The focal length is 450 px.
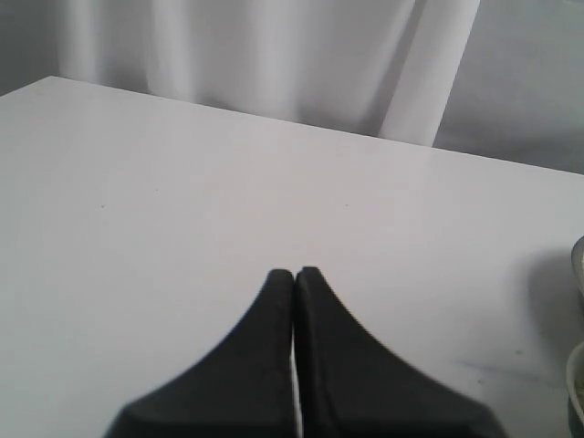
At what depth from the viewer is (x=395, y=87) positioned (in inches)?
25.25

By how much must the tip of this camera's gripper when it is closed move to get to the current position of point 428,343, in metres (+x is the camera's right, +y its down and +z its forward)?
(0.104, 0.079, 0.226)

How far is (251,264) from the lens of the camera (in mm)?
398

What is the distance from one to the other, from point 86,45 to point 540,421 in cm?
72.9

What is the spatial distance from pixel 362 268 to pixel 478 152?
37.1cm

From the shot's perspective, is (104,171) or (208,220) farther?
(104,171)

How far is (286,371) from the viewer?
0.070m

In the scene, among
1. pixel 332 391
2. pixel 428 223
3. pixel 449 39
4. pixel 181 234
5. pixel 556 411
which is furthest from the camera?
pixel 449 39

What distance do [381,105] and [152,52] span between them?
35.0 centimetres

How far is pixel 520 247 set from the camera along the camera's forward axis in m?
0.465

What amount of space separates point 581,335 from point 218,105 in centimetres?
55.4

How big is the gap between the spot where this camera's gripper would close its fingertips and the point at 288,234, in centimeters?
31.9

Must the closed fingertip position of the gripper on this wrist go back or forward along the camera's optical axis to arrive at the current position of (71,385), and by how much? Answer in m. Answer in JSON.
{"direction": "forward", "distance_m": 0.166}

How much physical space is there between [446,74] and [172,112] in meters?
0.387

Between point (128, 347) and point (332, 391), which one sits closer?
point (332, 391)

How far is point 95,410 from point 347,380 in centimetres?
26.3

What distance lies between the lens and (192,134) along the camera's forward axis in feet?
1.986

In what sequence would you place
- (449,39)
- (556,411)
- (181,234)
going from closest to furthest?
(556,411)
(181,234)
(449,39)

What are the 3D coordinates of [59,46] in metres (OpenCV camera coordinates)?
(-0.357, -0.235, 0.703)

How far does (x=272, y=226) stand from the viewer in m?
0.448

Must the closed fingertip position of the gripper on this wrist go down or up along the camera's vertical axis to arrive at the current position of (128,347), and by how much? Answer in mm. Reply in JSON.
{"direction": "down", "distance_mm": 71}

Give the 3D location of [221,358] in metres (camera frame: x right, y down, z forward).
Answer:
(-0.011, 0.026, 0.073)

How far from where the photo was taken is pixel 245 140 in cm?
61.0

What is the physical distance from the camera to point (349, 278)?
397mm

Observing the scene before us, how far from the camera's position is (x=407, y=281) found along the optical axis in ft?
1.318

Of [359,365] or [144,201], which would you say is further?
[144,201]

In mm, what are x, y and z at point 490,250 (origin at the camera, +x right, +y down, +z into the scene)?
(202, 52, 456)
